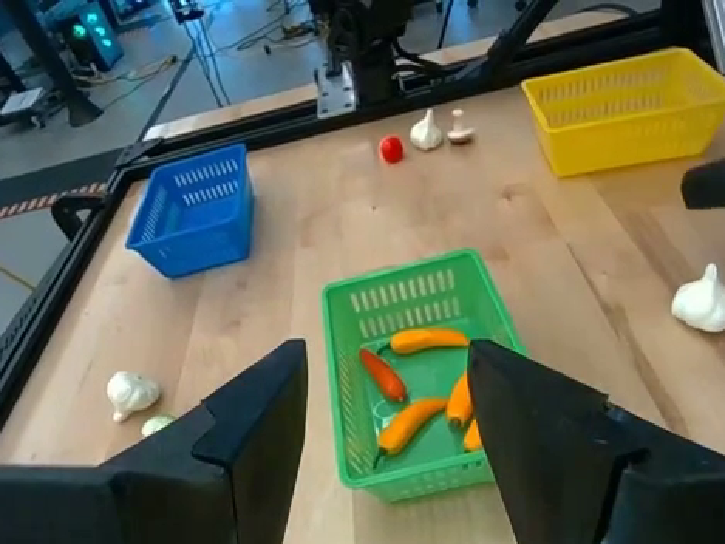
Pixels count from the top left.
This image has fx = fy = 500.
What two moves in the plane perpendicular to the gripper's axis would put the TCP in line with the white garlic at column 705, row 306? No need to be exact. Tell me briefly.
It's 21 cm right and 6 cm down.
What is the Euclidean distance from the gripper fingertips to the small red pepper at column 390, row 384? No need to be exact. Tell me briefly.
About 24 cm.
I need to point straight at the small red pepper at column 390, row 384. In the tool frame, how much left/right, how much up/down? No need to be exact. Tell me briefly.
The gripper should go 2 cm right and 12 cm down.
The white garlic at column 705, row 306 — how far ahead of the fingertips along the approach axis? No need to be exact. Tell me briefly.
19 cm forward.
